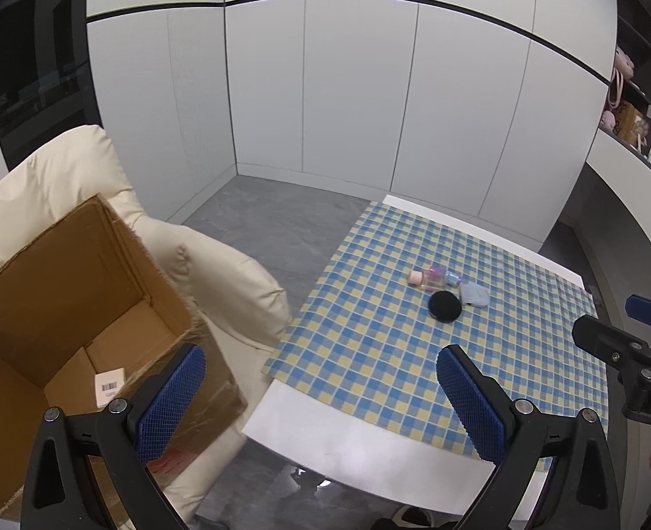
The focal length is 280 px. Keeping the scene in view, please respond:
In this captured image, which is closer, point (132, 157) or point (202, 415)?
point (202, 415)

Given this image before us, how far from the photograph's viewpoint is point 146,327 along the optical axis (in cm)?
37.6

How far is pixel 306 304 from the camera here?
0.40 meters

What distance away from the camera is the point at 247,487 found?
20.95 inches

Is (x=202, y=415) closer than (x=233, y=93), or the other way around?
(x=202, y=415)

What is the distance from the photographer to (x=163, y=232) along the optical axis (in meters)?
0.39

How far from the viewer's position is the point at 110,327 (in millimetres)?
358

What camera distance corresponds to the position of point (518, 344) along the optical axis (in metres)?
0.35

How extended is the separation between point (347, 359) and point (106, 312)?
0.39 meters

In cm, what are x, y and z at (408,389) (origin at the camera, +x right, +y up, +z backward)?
(10.4, -15.4, -30.9)

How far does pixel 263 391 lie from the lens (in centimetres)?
34.4

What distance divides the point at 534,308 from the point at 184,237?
0.60 meters

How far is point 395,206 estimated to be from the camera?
58.0 centimetres

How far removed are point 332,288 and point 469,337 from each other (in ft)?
0.73

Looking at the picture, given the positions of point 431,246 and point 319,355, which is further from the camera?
point 431,246

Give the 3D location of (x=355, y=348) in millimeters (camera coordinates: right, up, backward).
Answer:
(39, -108, -349)

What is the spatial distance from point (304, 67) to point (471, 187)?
3.044 ft

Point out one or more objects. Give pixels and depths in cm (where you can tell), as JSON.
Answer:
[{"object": "cream armchair", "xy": [214, 274], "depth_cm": 35.3}, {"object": "open cardboard box", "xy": [74, 305]}, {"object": "barcode label", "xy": [109, 385], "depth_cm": 25.5}]
